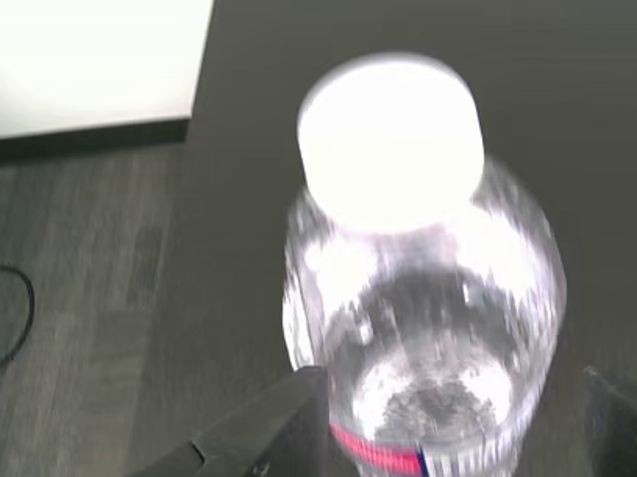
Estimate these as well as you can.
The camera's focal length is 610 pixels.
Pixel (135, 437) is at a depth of 27 centimeters.
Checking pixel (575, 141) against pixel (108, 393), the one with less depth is pixel (575, 141).
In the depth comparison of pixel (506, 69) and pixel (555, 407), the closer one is pixel (555, 407).
